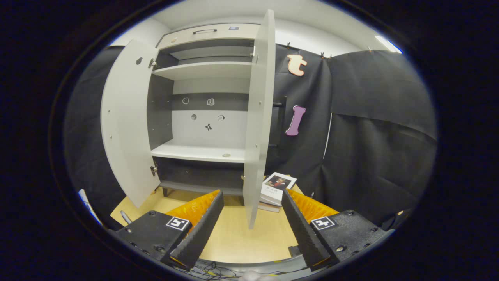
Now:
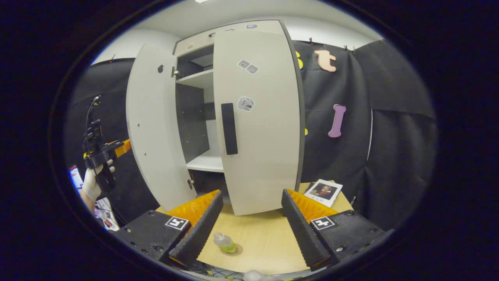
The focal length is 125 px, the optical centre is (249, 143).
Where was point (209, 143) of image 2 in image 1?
[173, 132]
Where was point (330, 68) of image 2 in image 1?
[298, 72]
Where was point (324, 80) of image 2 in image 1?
[289, 82]
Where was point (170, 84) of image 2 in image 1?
[146, 75]
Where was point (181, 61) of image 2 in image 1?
[162, 53]
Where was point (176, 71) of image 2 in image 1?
[154, 62]
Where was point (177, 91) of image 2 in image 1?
[151, 82]
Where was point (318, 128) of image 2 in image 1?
[276, 126]
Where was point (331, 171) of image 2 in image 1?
[287, 166]
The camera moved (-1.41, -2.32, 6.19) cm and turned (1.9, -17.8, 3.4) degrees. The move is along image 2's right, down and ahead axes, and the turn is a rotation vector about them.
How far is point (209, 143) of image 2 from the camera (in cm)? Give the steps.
In image 1: (173, 132)
Lens distortion: too large to triangulate
Depth ≈ 76.2 cm
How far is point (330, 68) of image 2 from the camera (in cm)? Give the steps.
In image 1: (298, 72)
Lens distortion: too large to triangulate
Depth ≈ 67.8 cm
